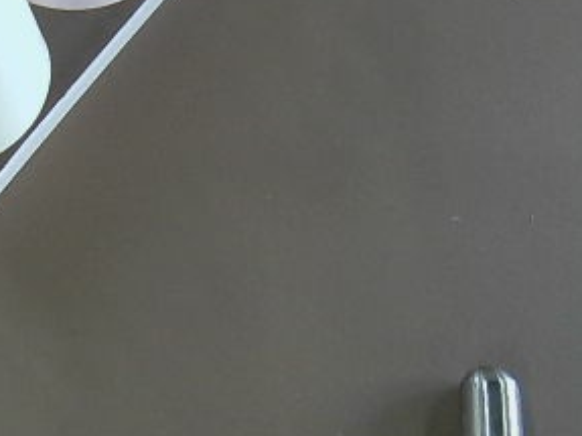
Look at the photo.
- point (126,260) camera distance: 40 centimeters.
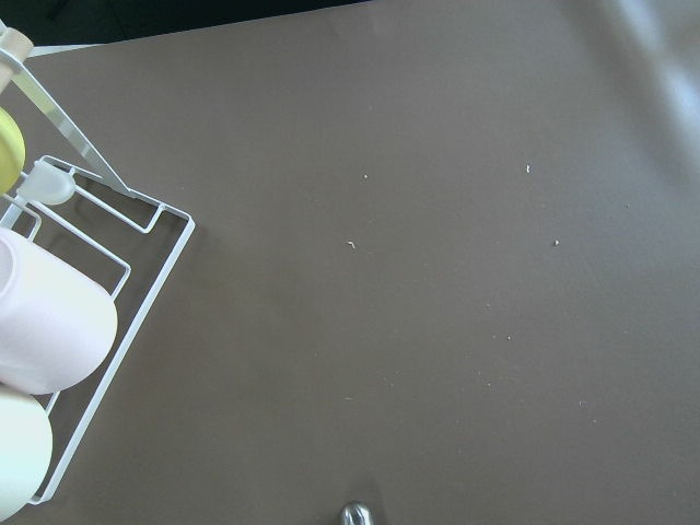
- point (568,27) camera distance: 50 centimeters.
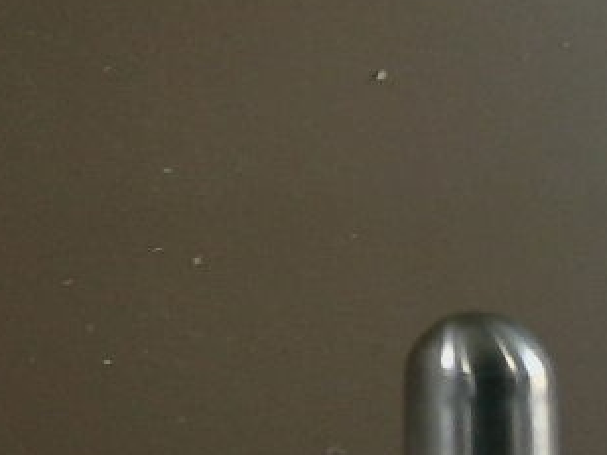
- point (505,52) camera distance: 40 centimeters.
